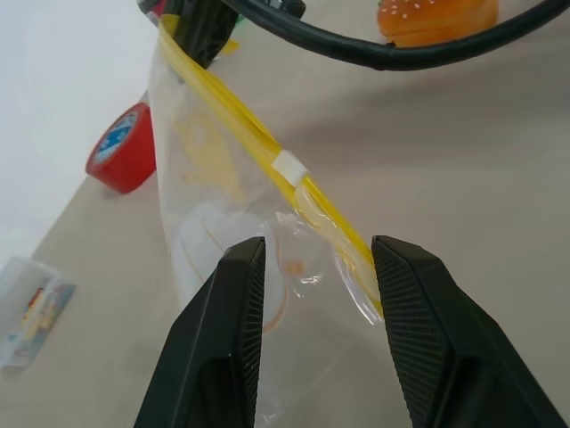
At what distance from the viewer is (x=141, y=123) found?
1.310 ft

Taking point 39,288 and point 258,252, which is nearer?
point 258,252

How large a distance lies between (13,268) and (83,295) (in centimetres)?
12.0

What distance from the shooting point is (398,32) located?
227 millimetres

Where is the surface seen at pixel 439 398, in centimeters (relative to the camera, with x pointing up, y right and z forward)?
(-3.3, 2.8, 6.4)

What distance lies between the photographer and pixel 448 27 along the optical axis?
0.662ft

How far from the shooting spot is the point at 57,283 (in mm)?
355

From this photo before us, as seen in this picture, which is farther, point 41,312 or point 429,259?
point 41,312

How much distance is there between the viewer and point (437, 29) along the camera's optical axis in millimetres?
208

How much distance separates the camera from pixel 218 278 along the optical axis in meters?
0.075

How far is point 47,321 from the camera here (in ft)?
1.144

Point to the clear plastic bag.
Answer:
(222,214)

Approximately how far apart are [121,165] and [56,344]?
0.194 metres

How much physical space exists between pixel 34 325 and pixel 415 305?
395mm

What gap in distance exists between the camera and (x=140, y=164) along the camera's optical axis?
402 mm

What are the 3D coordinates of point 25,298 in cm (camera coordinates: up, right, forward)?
(-9.5, -30.2, 40.4)

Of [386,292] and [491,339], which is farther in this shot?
[386,292]
